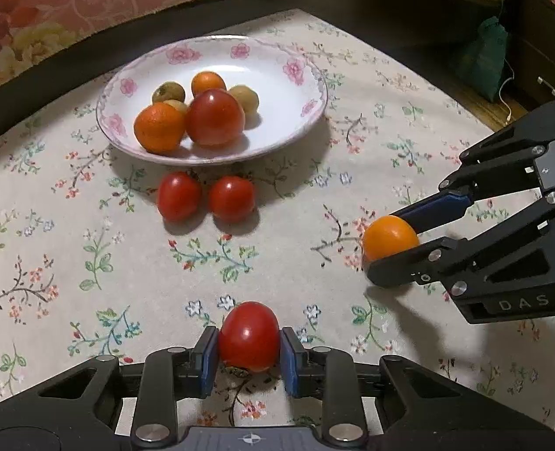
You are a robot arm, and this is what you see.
Operator: I'd like to know which is nearer the camera: the spot at pixel x=98, y=407 or the spot at pixel x=136, y=147.
Robot: spot at pixel x=98, y=407
Operator: I'd like the distance from the camera to the red tomato seen at x=249, y=336. I need it in cm. Leave out the unit.
Robot: 12.8
Operator: What is the depth value of the floral tablecloth seen at x=32, y=249? I need it in cm. Leave out the unit.
Robot: 17.6
Operator: From the camera's viewpoint, is the spot at pixel x=332, y=192 closer in than the spot at pixel x=193, y=368? Write 1 for yes and 0 for no.
Robot: 0
Operator: Along the viewing direction, how far away is the spot at pixel x=97, y=104? I need it in cm. Leave out the unit.
Robot: 21.1
Operator: I'd like the distance from the camera to the spot at pixel x=303, y=282. I need it in cm. Leave out the unit.
Robot: 18.3
Operator: Estimate how far from the lens the spot at pixel x=237, y=406 is. I need it in cm. Leave out the unit.
Robot: 14.2
Operator: Please estimate how far the red tomato seen at x=249, y=336 lies from the floral tablecloth seen at x=32, y=249. I need it in cm. Leave out the unit.
Robot: 16.5
